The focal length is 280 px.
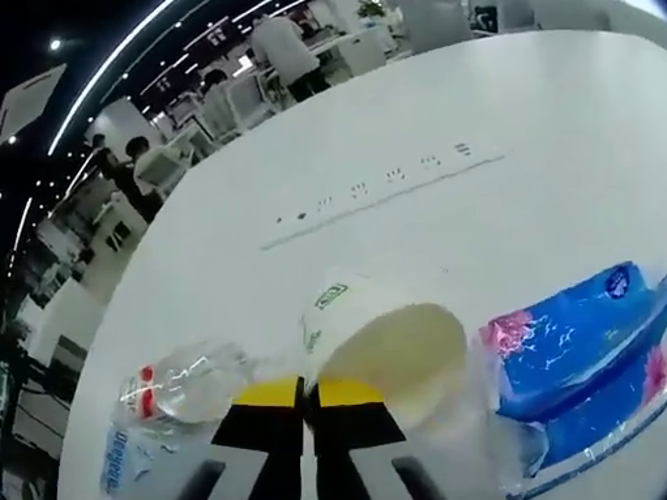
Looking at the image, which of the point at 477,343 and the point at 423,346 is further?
the point at 477,343

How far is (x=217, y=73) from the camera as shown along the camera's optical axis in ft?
6.365

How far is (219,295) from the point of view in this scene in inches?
11.15

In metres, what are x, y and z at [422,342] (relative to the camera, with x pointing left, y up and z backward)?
(-0.038, -0.039, -0.108)

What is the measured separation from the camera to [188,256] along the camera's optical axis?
15.30 inches

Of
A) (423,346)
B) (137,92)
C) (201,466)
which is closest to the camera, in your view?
(201,466)

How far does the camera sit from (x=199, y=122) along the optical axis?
9.236ft

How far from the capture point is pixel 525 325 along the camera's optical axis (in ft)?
0.388

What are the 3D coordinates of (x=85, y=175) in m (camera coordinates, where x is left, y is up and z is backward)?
(5.028, 1.617, -3.798)

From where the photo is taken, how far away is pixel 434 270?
0.622ft

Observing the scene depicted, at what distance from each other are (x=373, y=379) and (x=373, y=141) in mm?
327

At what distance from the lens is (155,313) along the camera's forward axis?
1.067 feet

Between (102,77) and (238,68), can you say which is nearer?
(238,68)

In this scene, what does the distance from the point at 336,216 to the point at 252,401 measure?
0.721ft

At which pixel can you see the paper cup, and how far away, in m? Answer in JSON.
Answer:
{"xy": [385, 355], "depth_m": 0.107}

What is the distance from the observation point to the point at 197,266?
1.150ft

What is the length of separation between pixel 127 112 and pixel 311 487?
6203mm

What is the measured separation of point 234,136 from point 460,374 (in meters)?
2.281
